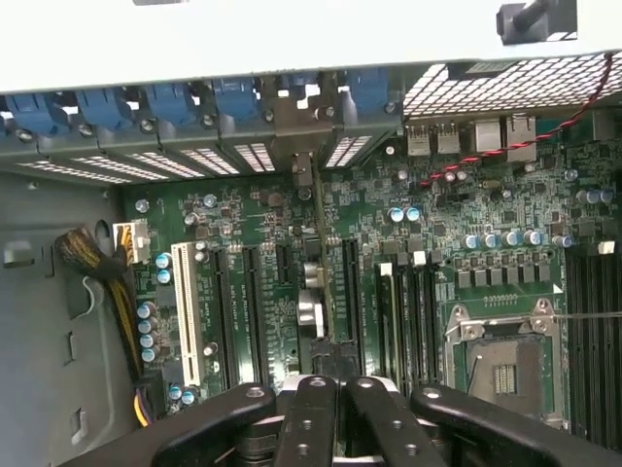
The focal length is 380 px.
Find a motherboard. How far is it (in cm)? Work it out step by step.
Location: (441, 279)
Edges: (135, 279), (615, 285)
Size in pixels = sqrt((615 - 135)^2 + (285 - 279)^2) = 480 px
Actual size ≈ 30.8 cm
Depth = focal length * actual size / size in pixels = 380 * 30.8 / 480 = 24.4 cm
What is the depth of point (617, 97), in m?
0.19
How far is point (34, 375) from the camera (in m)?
0.16
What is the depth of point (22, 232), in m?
0.15
